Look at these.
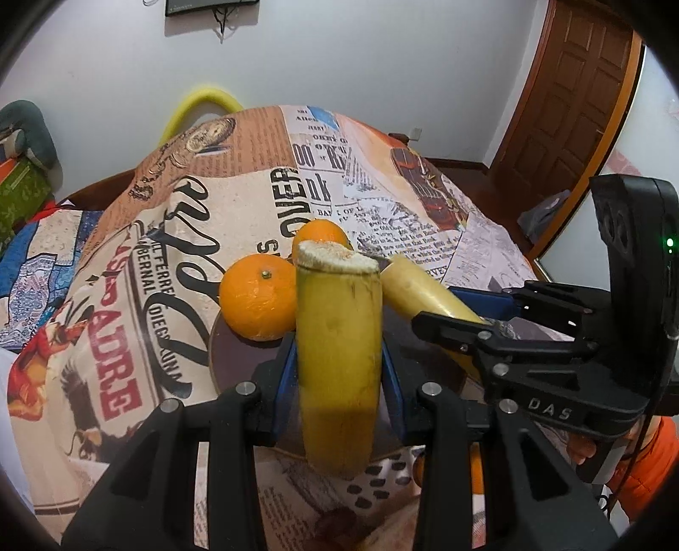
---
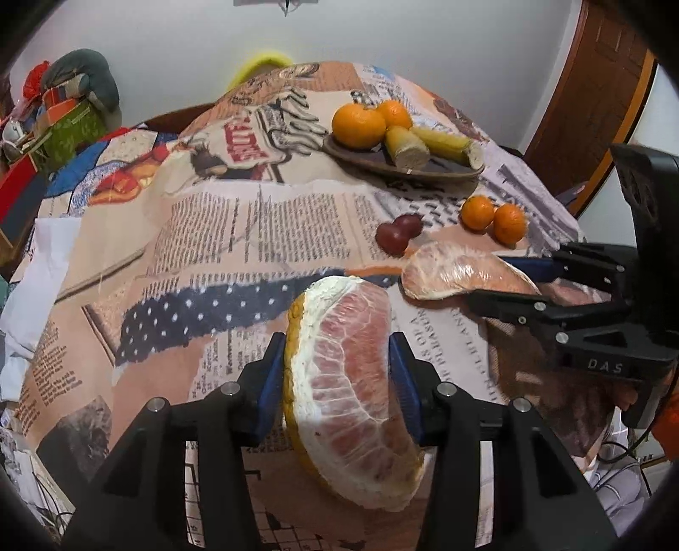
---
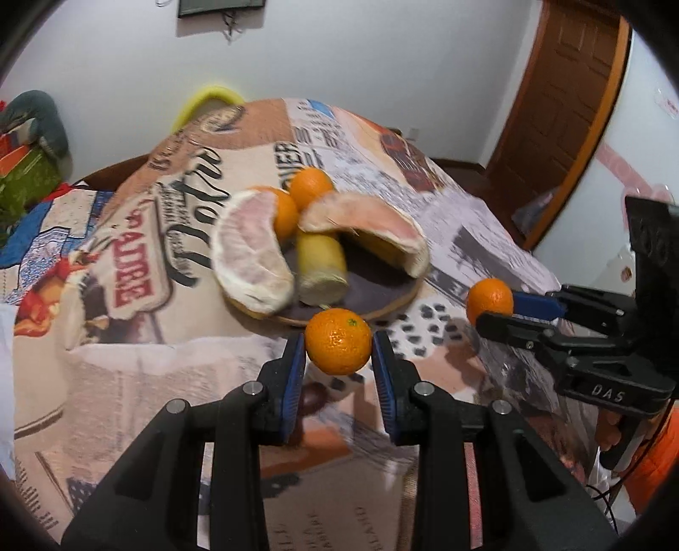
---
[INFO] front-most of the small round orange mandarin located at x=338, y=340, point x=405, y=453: small round orange mandarin located at x=338, y=340
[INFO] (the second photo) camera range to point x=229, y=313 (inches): 5
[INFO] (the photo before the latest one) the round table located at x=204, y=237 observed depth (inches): 6
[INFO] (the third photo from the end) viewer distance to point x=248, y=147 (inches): 14
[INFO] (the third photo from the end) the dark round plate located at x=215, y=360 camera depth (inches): 6
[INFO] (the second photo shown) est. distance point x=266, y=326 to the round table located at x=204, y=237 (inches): 3
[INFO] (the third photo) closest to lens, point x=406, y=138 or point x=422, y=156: point x=422, y=156
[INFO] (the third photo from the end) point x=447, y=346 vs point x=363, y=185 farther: point x=363, y=185
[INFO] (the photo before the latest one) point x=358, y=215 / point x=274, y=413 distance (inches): 6
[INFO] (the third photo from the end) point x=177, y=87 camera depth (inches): 30
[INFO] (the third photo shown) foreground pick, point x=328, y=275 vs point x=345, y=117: point x=328, y=275
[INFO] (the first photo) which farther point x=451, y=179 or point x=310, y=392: point x=451, y=179
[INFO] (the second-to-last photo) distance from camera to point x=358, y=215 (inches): 8
